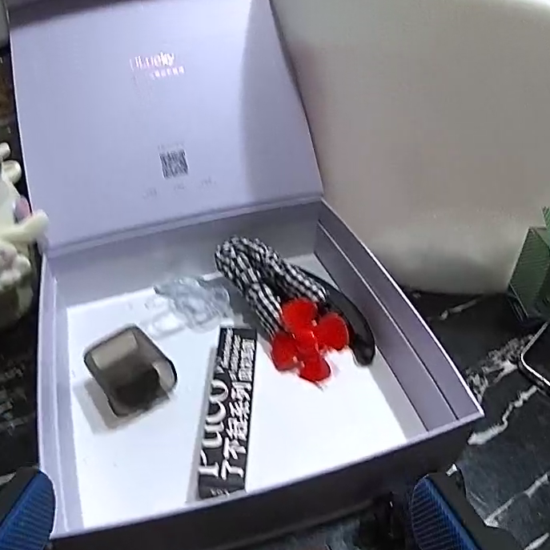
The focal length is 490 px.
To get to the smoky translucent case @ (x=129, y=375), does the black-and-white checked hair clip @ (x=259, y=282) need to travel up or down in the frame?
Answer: down
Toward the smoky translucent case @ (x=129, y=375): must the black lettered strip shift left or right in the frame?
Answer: left
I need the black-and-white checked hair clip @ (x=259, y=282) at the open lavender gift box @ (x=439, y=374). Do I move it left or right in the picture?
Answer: right
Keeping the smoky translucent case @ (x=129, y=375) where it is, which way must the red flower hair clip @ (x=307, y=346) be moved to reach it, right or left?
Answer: left
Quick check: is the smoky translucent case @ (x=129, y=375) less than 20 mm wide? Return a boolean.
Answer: false
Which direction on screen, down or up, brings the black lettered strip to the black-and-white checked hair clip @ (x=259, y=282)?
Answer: up
